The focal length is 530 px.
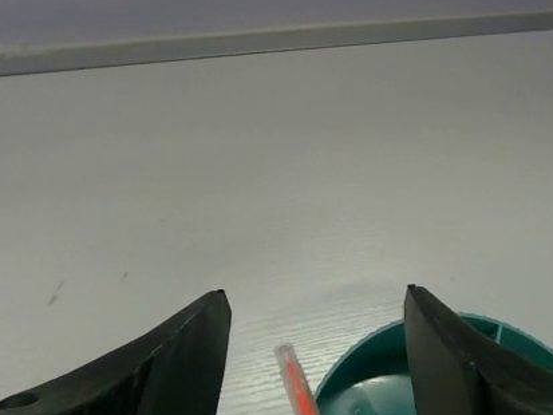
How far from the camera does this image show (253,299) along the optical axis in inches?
13.70

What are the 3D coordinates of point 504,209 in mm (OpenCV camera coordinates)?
(170, 1, 381)

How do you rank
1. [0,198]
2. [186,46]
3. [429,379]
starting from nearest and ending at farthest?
[429,379] < [0,198] < [186,46]

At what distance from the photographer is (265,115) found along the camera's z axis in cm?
42.3

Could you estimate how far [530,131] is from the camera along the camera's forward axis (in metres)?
0.417

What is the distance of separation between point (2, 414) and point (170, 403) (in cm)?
3.5

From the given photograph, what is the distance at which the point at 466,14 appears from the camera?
501mm

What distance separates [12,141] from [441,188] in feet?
1.043

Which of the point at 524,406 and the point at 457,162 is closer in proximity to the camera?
the point at 524,406

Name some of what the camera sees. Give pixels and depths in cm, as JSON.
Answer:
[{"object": "teal cup", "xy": [375, 355], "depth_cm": 24.9}]

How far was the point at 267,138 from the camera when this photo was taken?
0.412m

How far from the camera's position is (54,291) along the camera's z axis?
1.154 ft

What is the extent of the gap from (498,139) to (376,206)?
4.84 inches

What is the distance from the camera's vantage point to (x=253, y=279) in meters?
0.355

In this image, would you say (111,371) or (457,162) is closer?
(111,371)

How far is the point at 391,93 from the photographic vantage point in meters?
0.436

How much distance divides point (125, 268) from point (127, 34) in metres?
0.223

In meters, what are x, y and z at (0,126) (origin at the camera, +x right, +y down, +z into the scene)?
(-0.203, -0.059, 0.417)
